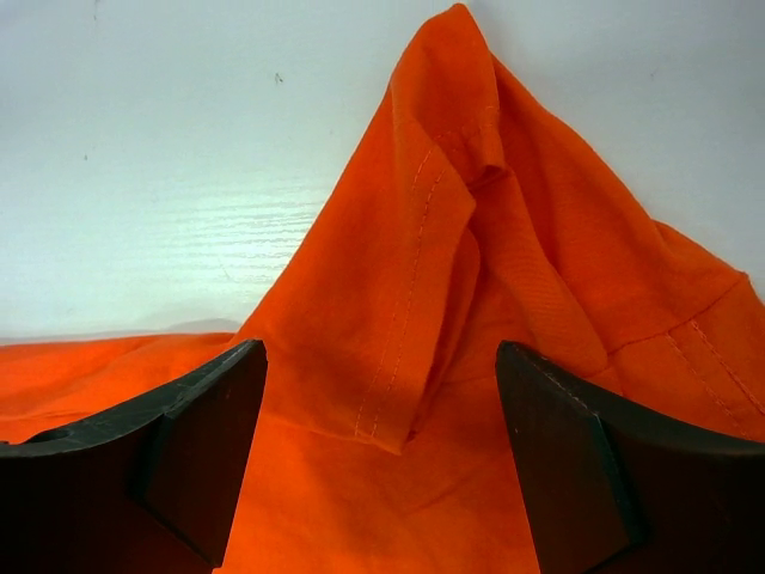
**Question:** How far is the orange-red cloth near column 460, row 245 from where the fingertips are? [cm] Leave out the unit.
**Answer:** 4.4

